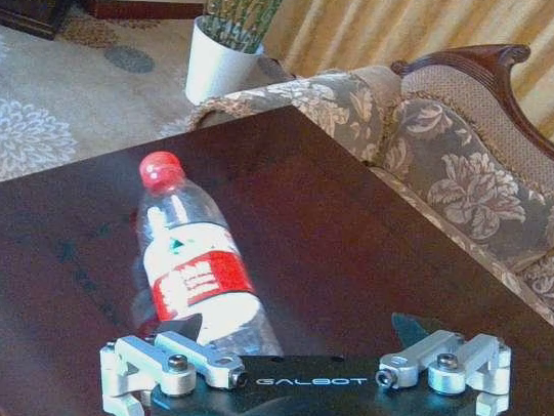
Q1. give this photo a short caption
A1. robot gripper over a table in a living room

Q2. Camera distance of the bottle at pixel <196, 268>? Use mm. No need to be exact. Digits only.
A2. 245

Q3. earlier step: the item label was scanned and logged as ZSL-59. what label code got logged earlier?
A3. the logged label code was ZSL-59.

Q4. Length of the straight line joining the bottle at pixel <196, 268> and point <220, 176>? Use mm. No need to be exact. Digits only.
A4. 176

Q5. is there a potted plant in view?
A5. yes, there's a green plant in a white pot near the top.

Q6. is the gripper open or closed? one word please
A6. open

